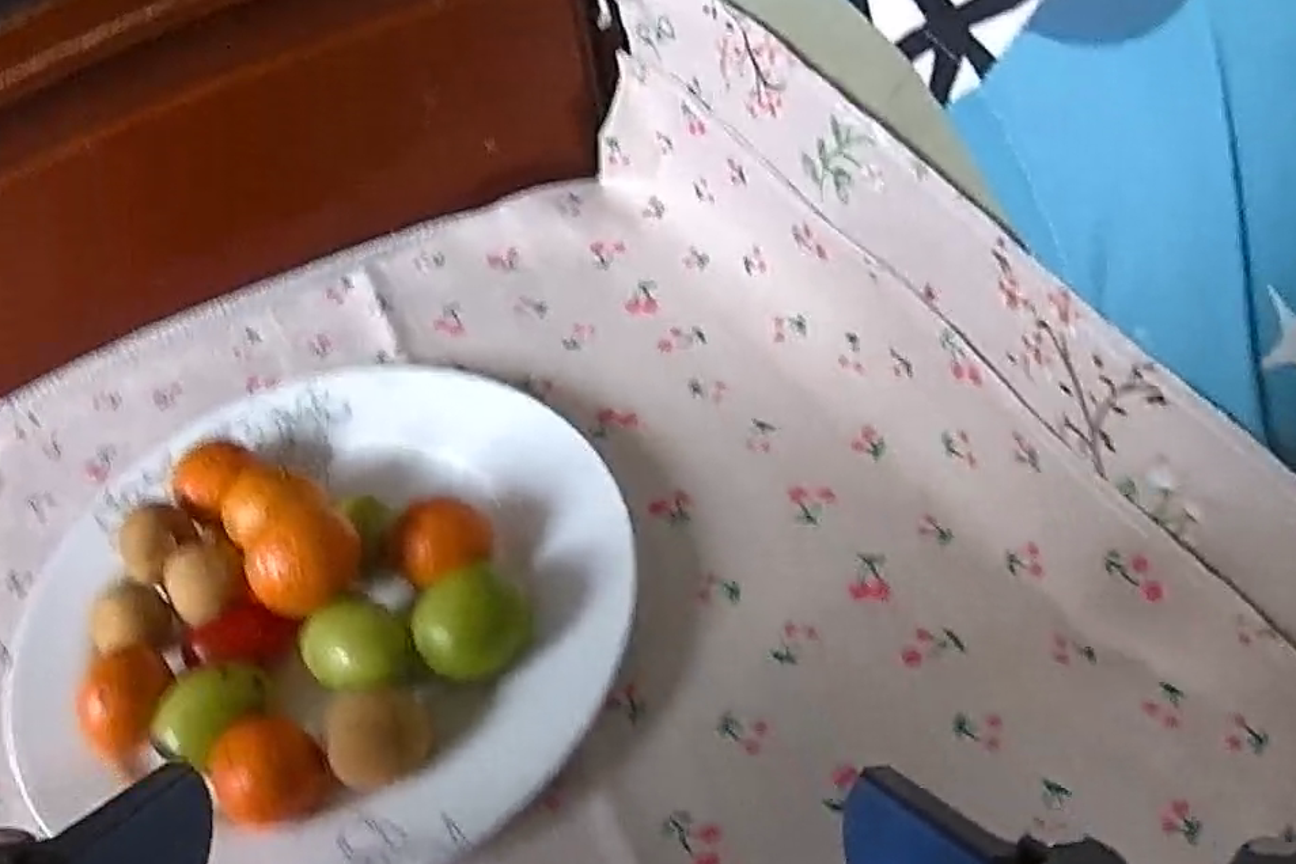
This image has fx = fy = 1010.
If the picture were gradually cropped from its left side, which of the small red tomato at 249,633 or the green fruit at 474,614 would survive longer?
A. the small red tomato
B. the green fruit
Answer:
B
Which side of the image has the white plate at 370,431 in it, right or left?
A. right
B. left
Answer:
B
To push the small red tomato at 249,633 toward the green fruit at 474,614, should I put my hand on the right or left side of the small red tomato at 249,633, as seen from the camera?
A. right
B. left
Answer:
B
